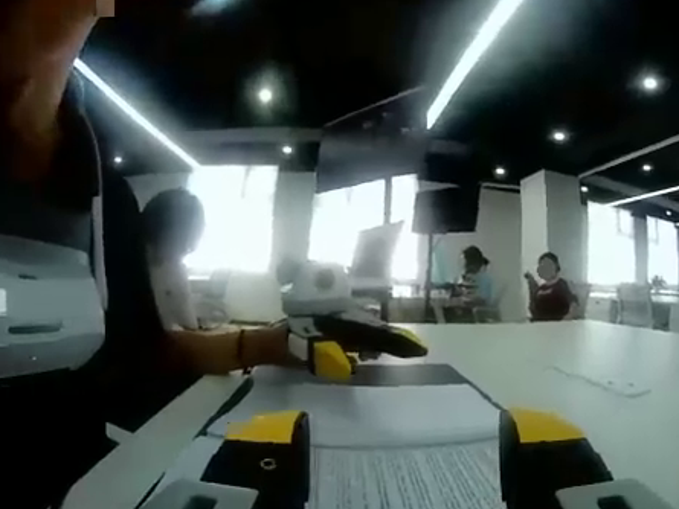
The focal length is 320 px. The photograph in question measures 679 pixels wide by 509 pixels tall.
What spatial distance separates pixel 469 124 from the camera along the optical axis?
11.178 ft

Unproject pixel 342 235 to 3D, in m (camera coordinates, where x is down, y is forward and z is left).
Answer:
(-0.284, 4.823, -0.043)

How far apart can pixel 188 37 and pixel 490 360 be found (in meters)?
3.33

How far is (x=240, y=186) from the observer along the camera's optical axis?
4864 millimetres

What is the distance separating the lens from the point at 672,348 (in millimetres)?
407

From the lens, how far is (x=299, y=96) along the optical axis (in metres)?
3.27

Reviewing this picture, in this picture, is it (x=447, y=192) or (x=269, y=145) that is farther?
(x=269, y=145)

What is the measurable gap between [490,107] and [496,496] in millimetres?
3698

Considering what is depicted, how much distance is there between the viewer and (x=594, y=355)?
47.6 cm

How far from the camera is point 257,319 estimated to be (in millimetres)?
4647

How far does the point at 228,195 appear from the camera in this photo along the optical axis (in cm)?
484.6

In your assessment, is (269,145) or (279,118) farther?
(269,145)

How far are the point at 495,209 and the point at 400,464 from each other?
5240 millimetres

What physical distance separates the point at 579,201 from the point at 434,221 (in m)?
3.31

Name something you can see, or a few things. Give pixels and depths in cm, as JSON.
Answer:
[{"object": "document", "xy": [399, 494], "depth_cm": 17.2}]

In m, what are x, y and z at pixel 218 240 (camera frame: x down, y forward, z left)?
(-0.229, 4.779, 1.896)

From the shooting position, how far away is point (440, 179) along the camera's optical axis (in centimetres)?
474.5

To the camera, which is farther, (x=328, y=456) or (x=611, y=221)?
(x=611, y=221)
